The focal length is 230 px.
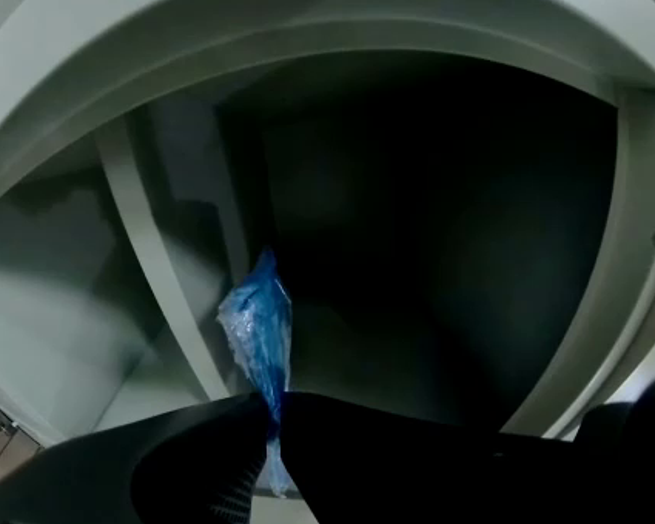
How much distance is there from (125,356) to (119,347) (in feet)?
0.064

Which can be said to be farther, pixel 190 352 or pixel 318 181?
pixel 318 181

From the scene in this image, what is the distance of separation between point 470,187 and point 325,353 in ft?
0.822

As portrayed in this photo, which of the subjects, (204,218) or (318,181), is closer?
(204,218)

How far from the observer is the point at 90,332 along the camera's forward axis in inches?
7.26

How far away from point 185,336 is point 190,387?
6.85 inches

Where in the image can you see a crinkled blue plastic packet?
[255, 318]

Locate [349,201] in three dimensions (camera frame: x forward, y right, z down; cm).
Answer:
(42.6, 4.0, -11.0)

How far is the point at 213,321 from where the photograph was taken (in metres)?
0.144

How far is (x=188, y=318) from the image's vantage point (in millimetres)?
118

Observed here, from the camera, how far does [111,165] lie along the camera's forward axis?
7.7 centimetres

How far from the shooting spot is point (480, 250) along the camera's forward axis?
0.726ft

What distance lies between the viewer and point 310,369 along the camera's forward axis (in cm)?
26.8

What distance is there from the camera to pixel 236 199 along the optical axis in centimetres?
22.3

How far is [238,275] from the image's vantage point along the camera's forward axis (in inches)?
8.16

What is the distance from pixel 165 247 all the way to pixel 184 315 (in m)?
0.044

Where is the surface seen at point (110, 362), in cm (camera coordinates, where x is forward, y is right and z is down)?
(20.6, -28.5, 13.4)

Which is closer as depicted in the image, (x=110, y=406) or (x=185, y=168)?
(x=185, y=168)
